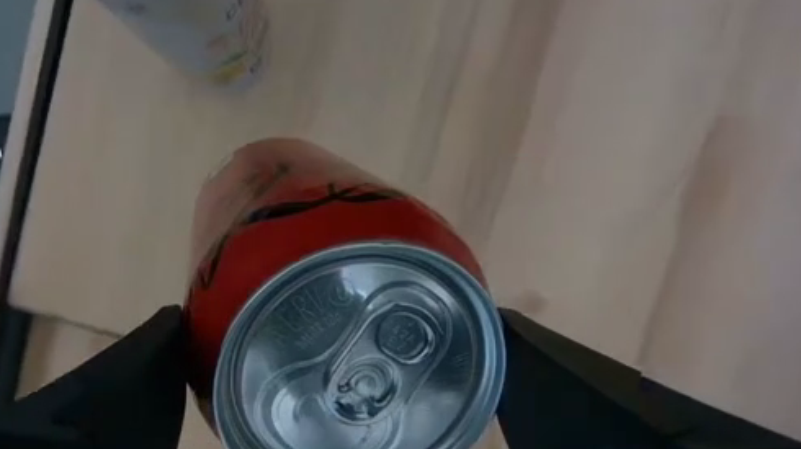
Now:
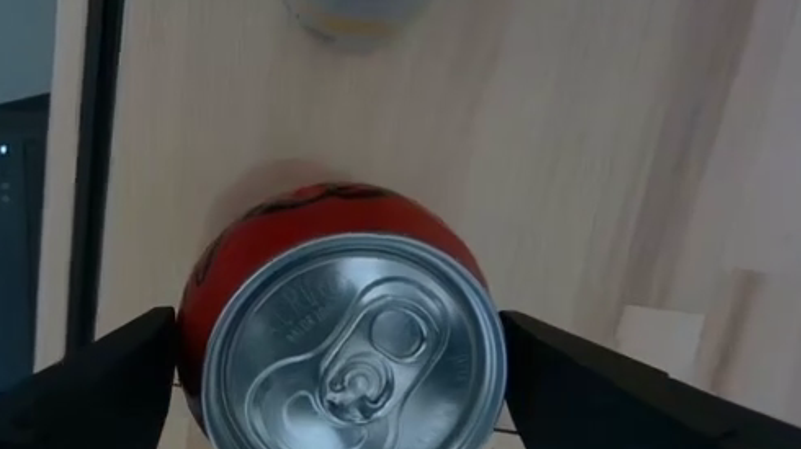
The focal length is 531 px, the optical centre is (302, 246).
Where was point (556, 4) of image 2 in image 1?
[360, 76]
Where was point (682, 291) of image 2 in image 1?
hidden
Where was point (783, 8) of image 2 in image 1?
[555, 101]
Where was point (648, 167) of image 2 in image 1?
[454, 205]
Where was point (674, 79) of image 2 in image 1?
[475, 141]
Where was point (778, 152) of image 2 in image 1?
[553, 205]
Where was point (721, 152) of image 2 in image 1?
[510, 200]
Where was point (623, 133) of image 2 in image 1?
[436, 177]
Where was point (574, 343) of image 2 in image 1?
on the gripper
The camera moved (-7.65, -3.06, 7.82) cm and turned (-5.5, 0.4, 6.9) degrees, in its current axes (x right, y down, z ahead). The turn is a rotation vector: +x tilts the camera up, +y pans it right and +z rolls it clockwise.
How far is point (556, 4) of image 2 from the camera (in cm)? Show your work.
Match in image 1: (360, 76)
Lens distortion: small
With the camera's turn undone = (360, 76) rotated by (5.5, -0.4, -6.9) degrees = (334, 12)
Parallax in x = 334 - 556 = -222 px
Pixels from centre = 334 - 302 = 32 px
Depth = (focal length * move right - pixels from centre * move ahead) / parallax = (531 * (-7.65) - 32 * 7.82) / (-222) = (-4062.15 - 250.24) / (-222) = -4312.39 / (-222) = 19.4 cm
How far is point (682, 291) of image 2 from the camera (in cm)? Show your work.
Match in image 1: hidden, so can't triangulate
Estimated depth ~ 25.8 cm
